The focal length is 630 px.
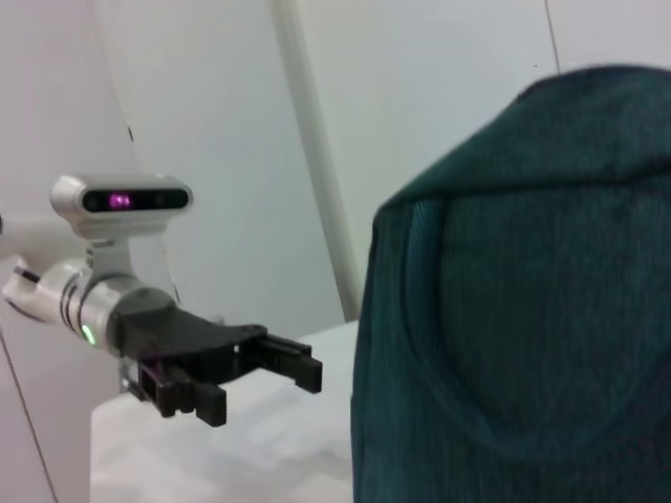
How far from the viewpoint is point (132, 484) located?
46.1 cm

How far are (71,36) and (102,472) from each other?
3.855 feet

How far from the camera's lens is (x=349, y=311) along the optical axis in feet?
5.12

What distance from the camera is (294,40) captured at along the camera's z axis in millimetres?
1401

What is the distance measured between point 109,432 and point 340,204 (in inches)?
34.30

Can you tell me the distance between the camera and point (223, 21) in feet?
4.64

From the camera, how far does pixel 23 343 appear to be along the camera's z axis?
1435 mm

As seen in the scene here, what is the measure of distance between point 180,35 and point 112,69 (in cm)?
16.9

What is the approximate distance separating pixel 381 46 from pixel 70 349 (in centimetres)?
98.6

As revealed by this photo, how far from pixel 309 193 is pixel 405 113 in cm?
52.6

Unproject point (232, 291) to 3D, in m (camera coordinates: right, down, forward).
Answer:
(-0.268, 0.091, 1.539)

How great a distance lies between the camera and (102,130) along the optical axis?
56.53 inches

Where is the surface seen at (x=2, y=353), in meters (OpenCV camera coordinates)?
(-0.753, 0.221, 1.421)

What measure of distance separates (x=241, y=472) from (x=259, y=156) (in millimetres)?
1115

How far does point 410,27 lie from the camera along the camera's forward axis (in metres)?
0.94

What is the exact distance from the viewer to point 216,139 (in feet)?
4.80

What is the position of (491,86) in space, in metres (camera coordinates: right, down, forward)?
(0.189, -0.214, 0.813)

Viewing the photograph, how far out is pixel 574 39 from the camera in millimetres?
673
